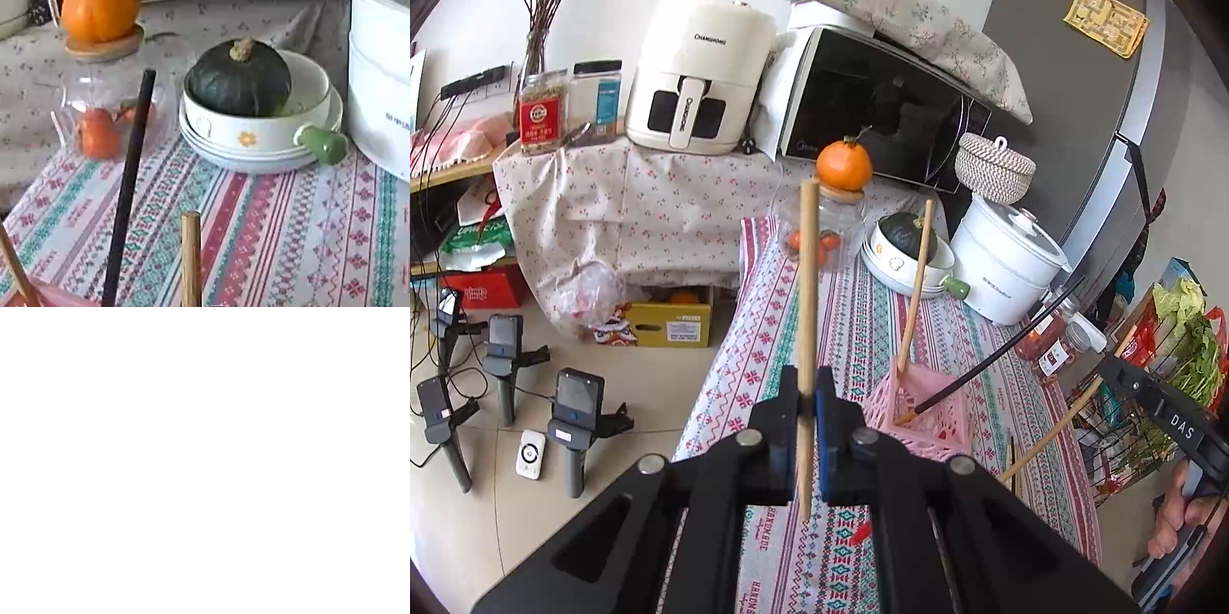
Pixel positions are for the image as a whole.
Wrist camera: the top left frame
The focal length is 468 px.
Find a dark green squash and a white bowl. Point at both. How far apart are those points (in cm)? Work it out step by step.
Dark green squash: pixel (241, 79), depth ~ 42.6 cm
White bowl: pixel (260, 117), depth ~ 40.9 cm
Gap across the image ~ 4.2 cm
Depth gap = 42.6 - 40.9 = 1.7 cm
Straight-line distance = sqrt(gap across the image**2 + depth gap**2) = sqrt(4.2**2 + 1.7**2) = 4.5 cm
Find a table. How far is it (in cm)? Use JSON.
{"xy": [381, 276], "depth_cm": 36.3}
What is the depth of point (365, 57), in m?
0.40
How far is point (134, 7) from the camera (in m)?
0.43
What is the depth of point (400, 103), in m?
0.38
